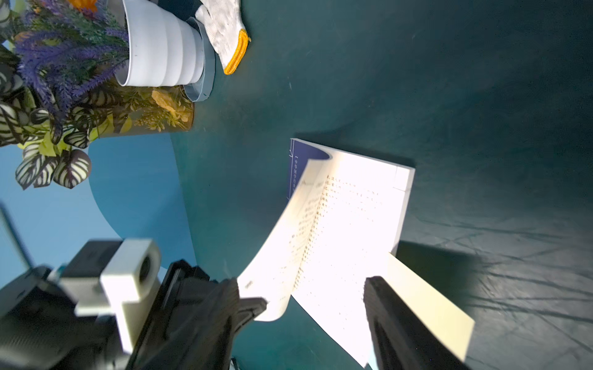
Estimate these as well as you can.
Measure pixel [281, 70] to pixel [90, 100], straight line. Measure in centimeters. Around 34.8cm, point to point.
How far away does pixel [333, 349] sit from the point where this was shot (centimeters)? I'd say 23.6cm.
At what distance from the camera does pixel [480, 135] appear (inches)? That's 4.9in.
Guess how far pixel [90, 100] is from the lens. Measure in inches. About 13.8in.
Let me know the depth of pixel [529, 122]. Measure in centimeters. I'd estimate 11.0cm.
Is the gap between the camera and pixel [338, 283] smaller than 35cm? yes
